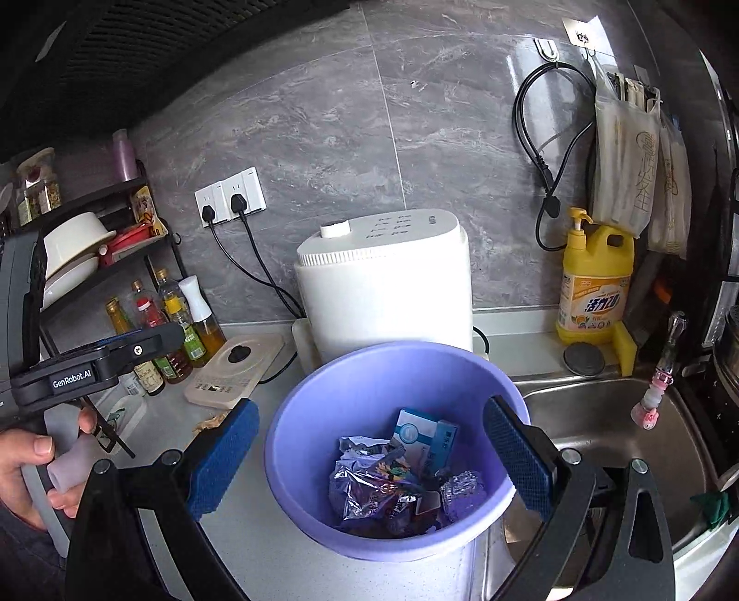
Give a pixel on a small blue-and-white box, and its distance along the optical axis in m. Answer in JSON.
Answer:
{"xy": [427, 437], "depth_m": 0.260}

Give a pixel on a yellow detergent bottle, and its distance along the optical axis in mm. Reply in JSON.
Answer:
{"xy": [593, 282], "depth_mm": 347}

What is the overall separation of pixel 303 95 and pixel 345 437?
517 mm

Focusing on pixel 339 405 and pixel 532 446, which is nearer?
pixel 532 446

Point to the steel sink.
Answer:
[614, 425]

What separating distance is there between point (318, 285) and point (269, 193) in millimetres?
308

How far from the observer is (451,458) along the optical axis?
24.5 cm

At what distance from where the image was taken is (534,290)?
46.1 centimetres

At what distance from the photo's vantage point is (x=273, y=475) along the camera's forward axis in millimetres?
161

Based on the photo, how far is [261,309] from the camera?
0.621m

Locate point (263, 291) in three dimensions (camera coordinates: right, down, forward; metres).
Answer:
(-0.234, -0.055, 0.593)

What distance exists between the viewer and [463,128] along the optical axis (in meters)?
0.355

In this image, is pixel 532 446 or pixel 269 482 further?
pixel 269 482

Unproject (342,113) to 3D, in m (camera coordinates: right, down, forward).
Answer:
(-0.045, -0.335, 0.378)

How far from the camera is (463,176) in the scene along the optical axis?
1.301 feet

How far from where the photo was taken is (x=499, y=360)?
445mm

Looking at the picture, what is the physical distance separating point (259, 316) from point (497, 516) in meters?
0.620

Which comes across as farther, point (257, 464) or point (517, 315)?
point (517, 315)

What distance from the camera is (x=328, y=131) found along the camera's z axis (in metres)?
0.399

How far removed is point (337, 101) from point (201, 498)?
0.511 metres
